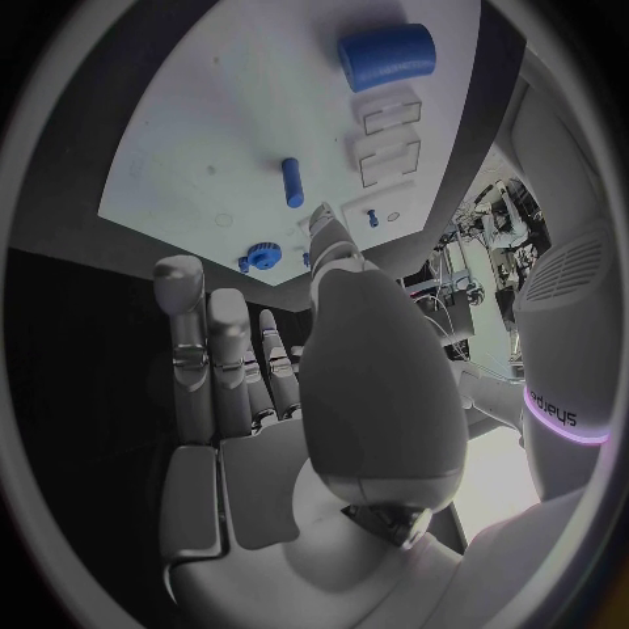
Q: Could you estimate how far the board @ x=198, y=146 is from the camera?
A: Its depth is about 0.096 metres.
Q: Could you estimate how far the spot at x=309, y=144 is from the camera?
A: Its depth is about 0.134 metres.
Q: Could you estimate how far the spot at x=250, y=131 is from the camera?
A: Its depth is about 0.104 metres.
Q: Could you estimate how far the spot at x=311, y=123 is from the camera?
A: Its depth is about 0.116 metres.
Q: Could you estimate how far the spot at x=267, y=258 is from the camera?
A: Its depth is about 0.288 metres.
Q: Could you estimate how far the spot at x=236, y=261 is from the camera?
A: Its depth is about 0.295 metres.
